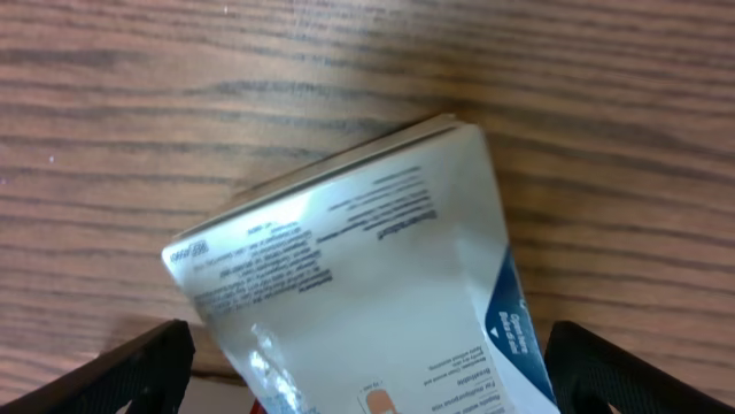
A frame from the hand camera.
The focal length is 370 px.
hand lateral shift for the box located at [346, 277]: left: 4 millimetres
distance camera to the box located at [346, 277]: 84 millimetres
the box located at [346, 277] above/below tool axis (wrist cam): up: 21 millimetres
